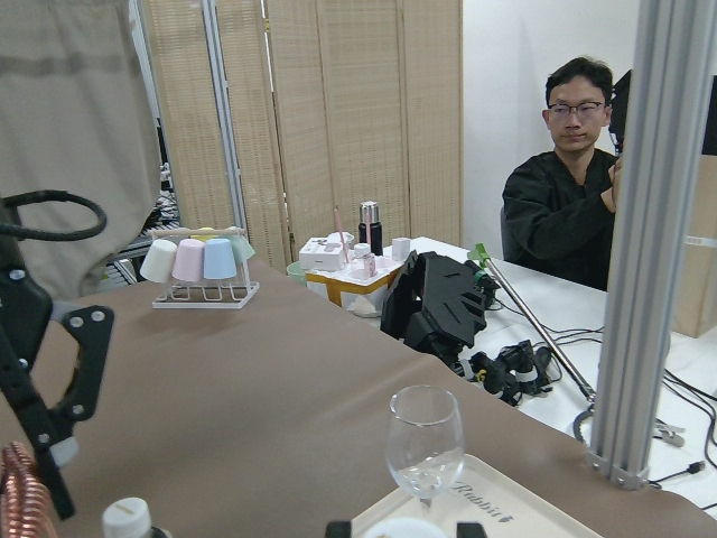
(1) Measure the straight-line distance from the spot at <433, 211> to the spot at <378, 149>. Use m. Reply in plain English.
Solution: It comes to 0.49m.
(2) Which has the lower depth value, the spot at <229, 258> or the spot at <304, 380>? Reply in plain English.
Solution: The nearer one is the spot at <304, 380>.
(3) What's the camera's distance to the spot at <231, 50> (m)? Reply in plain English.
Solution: Depth: 1.81m.
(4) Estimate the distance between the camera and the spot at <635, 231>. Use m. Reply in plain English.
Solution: Around 0.53m.
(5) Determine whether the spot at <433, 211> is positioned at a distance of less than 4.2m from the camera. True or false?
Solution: True.
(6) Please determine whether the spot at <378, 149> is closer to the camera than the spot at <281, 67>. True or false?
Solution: False.
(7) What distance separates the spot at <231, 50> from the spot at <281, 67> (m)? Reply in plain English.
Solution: Roughly 0.20m.
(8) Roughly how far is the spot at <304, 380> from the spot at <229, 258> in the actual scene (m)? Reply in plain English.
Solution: Estimated: 0.42m.
